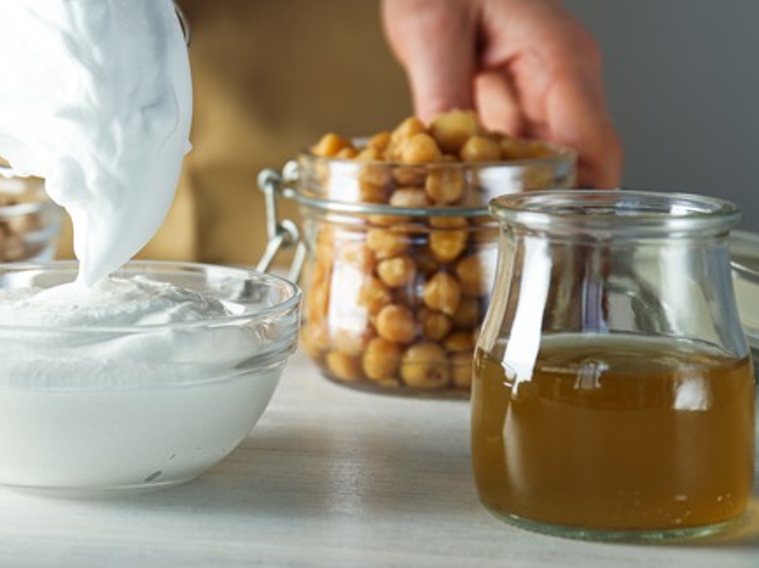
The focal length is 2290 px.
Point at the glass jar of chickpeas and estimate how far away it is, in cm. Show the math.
Position in the image: (404, 245)
Edges: (348, 385), (464, 112)
Span in pixels = √((464 − 348)² + (385 − 112)²) = 297 px
Actual span ≈ 11.0 cm
Distance from the camera = focal length × actual span ÷ span in pixels = 2290 × 11.0 ÷ 297 = 84.8 cm
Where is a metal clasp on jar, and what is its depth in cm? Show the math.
Position in the image: (278, 224)
Edges: (273, 170), (289, 280)
Span in pixels = √((289 − 273)² + (280 − 170)²) = 111 px
Actual span ≈ 4.5 cm
Distance from the camera = focal length × actual span ÷ span in pixels = 2290 × 4.5 ÷ 111 = 92.8 cm
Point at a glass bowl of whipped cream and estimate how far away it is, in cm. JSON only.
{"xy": [86, 367], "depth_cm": 70.4}
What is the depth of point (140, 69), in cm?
76.2
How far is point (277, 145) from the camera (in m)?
1.190
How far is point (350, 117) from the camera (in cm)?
118.8
